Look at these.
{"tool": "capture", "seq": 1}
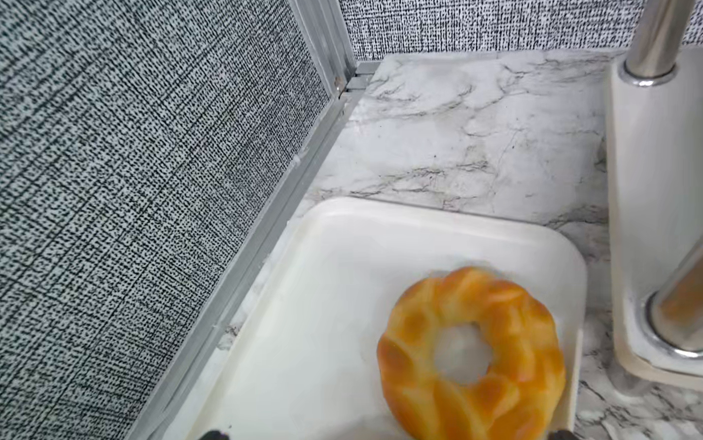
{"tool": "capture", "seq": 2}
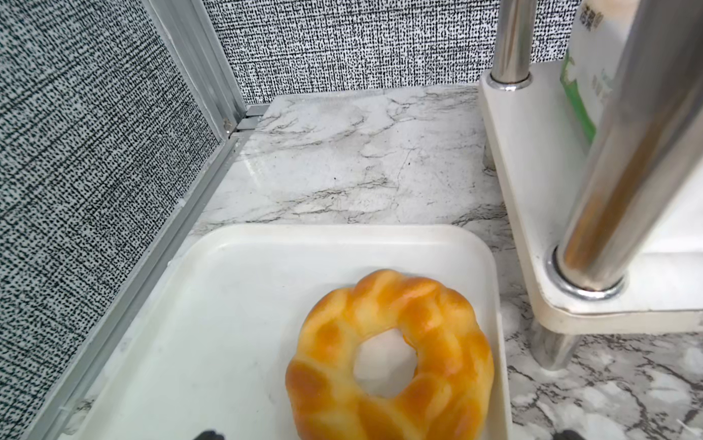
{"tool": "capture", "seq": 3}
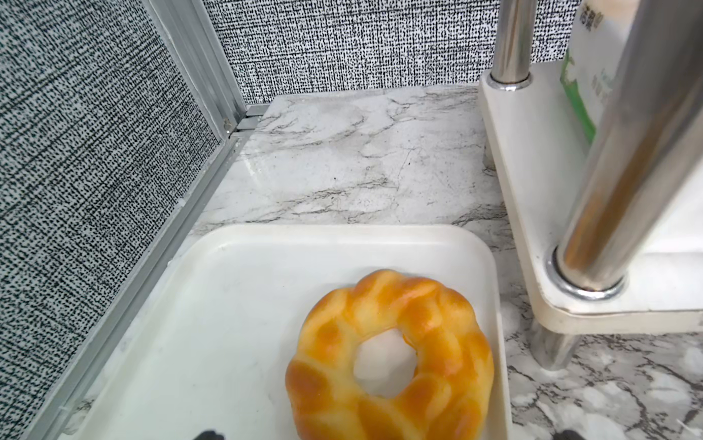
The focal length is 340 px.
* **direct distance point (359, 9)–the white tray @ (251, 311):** 0.326 m.
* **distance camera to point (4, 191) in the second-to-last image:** 0.264 m.
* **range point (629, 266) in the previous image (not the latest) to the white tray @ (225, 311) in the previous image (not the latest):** 0.223 m.
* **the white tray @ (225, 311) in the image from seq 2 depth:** 0.230 m.
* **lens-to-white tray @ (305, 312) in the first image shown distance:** 0.256 m.
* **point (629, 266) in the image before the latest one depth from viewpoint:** 0.126 m.
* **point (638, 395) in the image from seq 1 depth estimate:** 0.159 m.
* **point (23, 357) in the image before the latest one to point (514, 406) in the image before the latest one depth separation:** 0.110 m.
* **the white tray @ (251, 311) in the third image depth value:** 0.225 m.
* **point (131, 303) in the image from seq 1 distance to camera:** 0.305 m.
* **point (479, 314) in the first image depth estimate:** 0.193 m.
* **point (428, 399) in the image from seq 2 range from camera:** 0.144 m.
